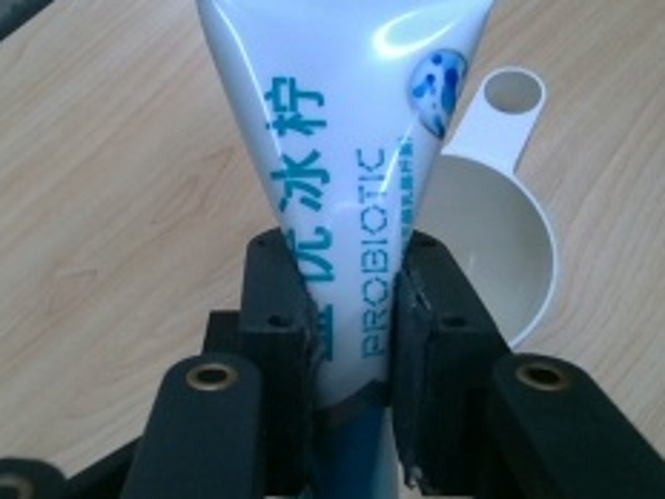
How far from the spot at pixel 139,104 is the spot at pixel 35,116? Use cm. 6.6
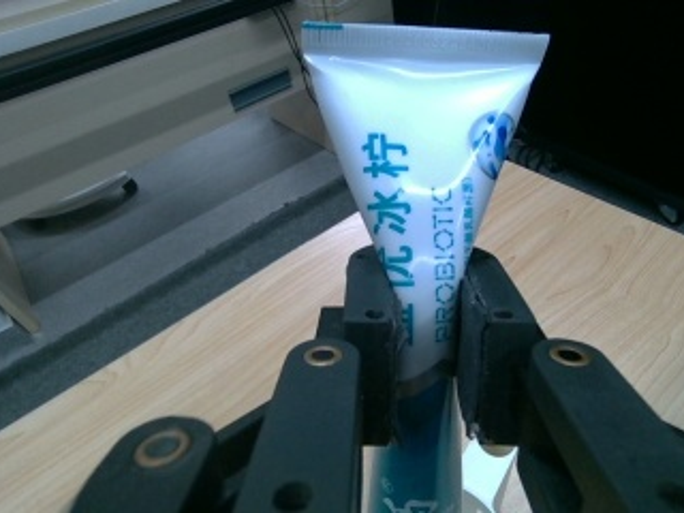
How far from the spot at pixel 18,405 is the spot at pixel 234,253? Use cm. 68.4
